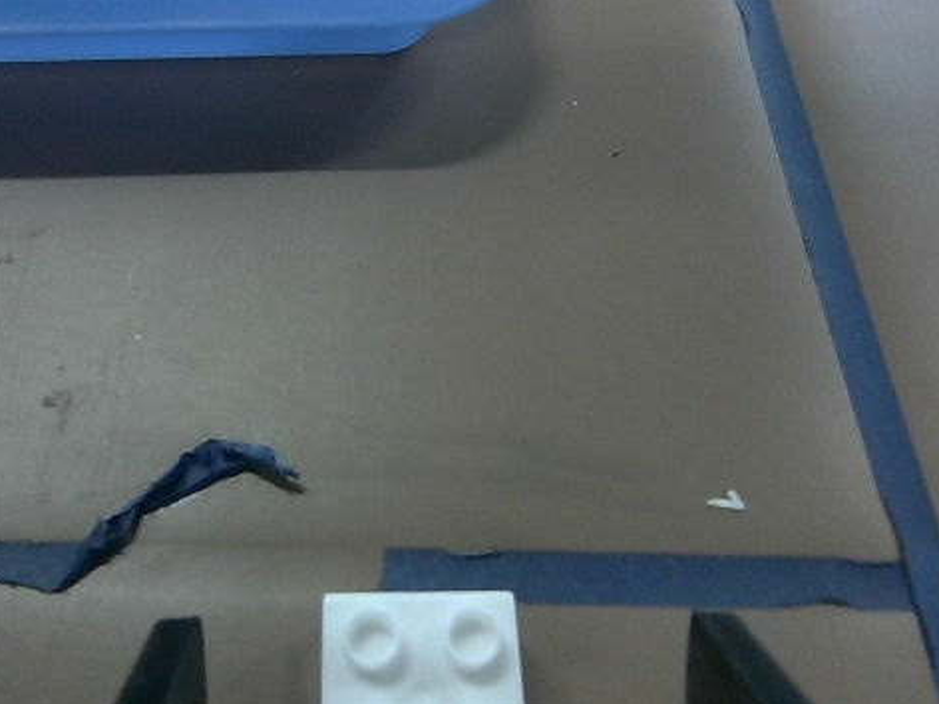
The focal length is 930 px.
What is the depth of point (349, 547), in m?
0.177
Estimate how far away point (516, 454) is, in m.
0.187
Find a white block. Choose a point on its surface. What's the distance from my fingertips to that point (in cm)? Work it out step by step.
Where the fingertips would meet: pixel (442, 649), depth ~ 16.0 cm
White block: pixel (420, 669), depth ~ 14.6 cm
Ahead = object depth - fingertip depth = 14.6 - 16.0 = -1.4 cm
Right of the fingertips ~ -0.4 cm
Down from the fingertips ~ -0.2 cm
Total distance = sqrt(ahead**2 + right**2 + down**2) = sqrt((-1.4)**2 + (-0.4)**2 + (-0.2)**2) = 1.5 cm
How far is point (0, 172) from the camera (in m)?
0.223
